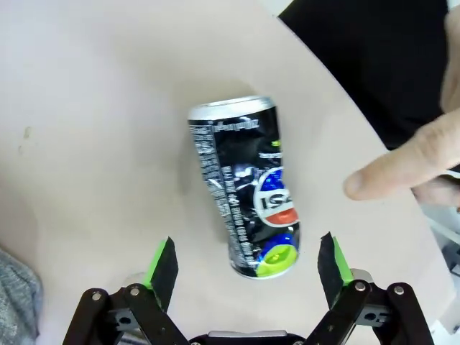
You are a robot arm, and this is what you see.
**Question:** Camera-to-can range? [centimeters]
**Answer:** 14.3 centimetres

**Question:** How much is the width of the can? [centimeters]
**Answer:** 4.1 centimetres

